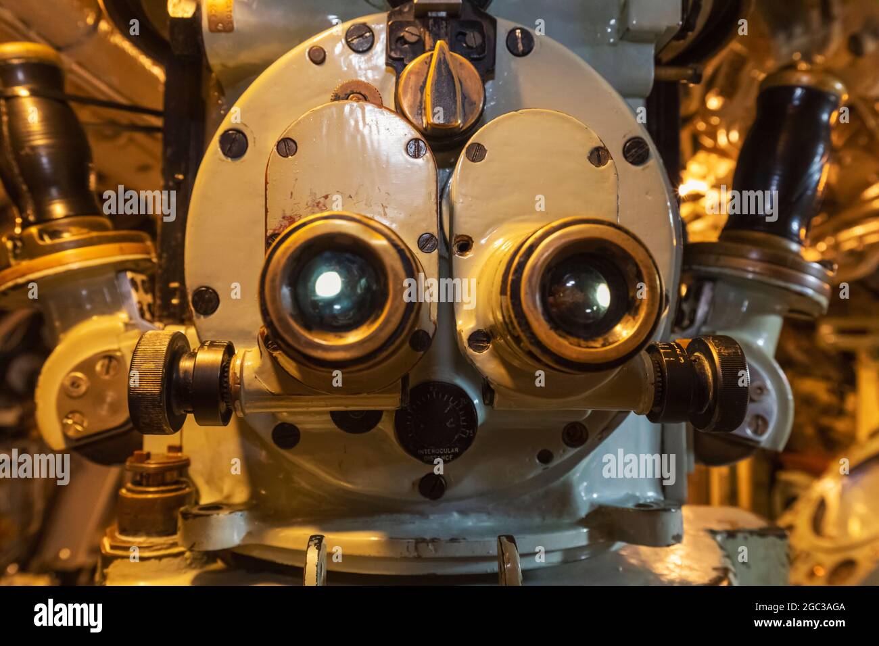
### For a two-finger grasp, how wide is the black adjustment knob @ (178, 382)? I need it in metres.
0.028 metres.

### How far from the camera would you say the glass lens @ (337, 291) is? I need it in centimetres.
22.1 centimetres.

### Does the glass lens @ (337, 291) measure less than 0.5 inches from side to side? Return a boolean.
False

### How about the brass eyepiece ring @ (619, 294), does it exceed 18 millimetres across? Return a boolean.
True

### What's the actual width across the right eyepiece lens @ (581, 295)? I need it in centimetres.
2.3 centimetres.

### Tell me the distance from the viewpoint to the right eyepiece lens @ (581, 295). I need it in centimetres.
22.5 centimetres.

